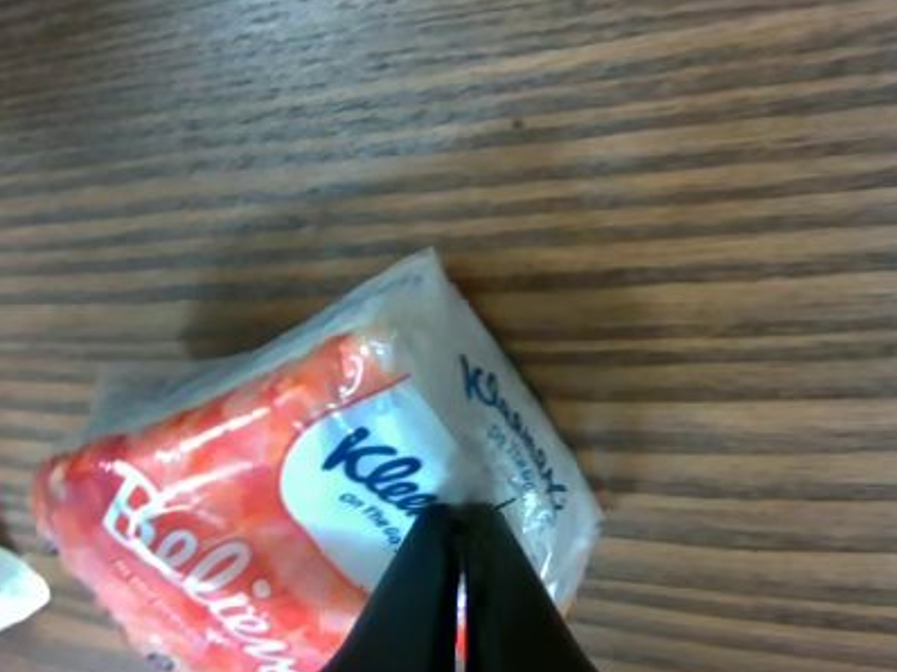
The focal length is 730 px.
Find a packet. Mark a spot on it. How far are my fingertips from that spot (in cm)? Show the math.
Where the fingertips would meet: pixel (460, 540), depth ≈ 9.5 cm
Packet: pixel (226, 510), depth ≈ 9.5 cm
Ahead = object depth - fingertip depth = 9.5 - 9.5 = 0.0 cm
Right of the fingertips ≈ -3.0 cm
Down from the fingertips ≈ -0.4 cm
Total distance = sqrt(ahead^2 + right^2 + down^2) = sqrt(0.0^2 + (-3.0)^2 + (-0.4)^2) = 3.0 cm
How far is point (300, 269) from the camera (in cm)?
11.7
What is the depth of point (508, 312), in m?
0.106
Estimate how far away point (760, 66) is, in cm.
8.1
